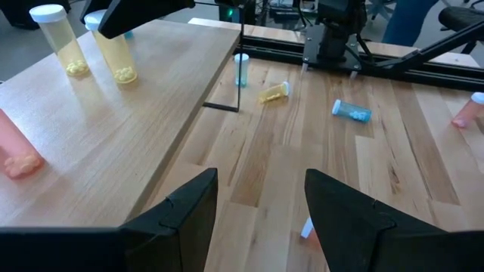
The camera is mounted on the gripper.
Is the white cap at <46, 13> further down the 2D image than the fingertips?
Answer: no
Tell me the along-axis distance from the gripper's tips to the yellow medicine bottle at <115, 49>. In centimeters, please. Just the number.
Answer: 14
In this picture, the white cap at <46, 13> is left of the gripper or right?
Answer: left
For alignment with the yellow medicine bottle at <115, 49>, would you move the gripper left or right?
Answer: left
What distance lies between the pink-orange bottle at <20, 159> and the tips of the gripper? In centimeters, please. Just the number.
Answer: 17
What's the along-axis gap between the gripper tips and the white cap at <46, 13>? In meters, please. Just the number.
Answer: 0.14
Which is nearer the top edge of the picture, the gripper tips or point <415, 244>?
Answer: the gripper tips
